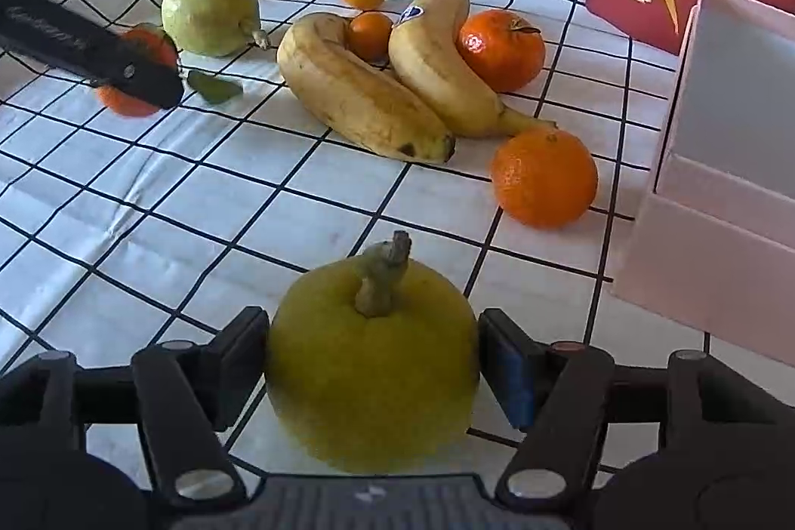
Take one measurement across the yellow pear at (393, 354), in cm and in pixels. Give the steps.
True span ≈ 4.7 cm
Edge pixels: (275, 409), (475, 318)
Span in pixels = √((475 − 275)² + (409 − 318)²) = 220 px
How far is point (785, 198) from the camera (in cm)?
13.9
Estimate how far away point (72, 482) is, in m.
0.05
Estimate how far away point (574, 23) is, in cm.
38.3
